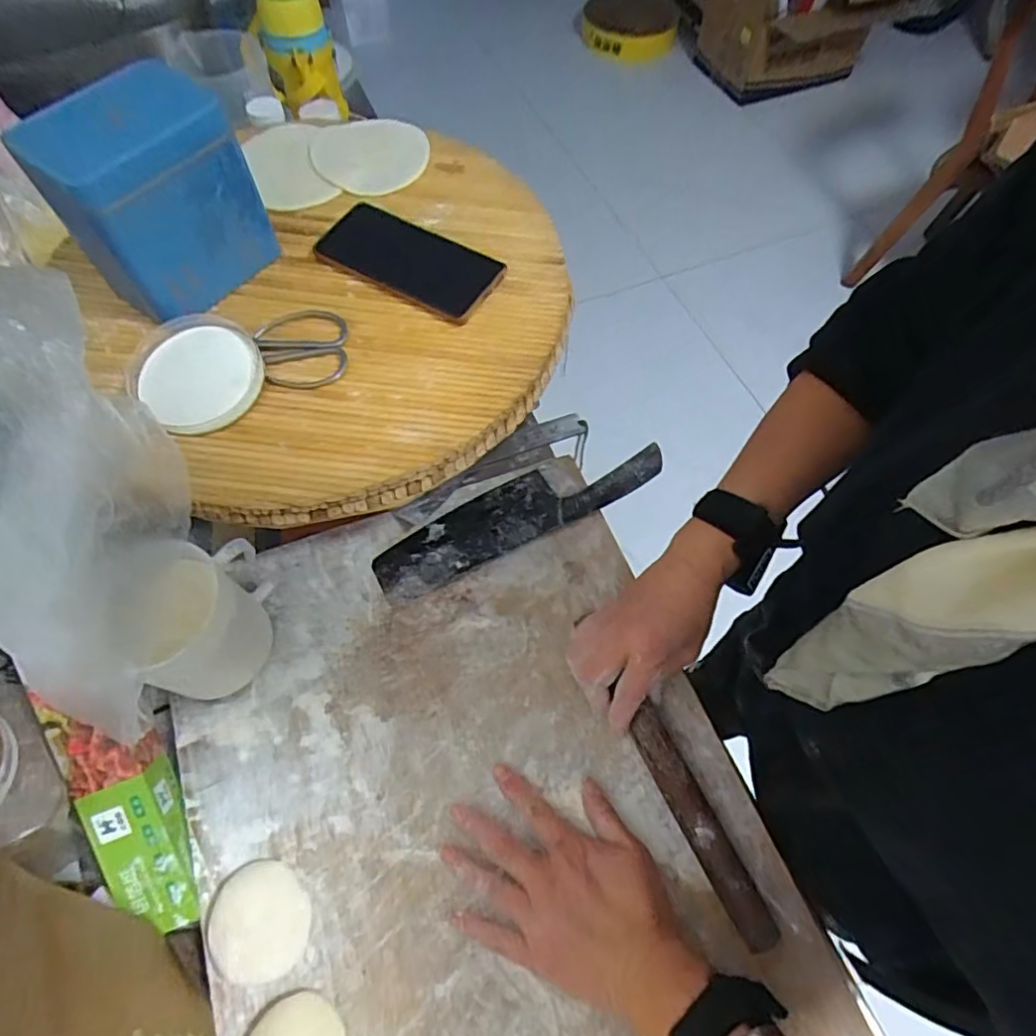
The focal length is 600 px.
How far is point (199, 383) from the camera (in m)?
0.455
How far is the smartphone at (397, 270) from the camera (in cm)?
53.5
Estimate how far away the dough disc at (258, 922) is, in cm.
40.4
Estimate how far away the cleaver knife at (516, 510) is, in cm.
54.8
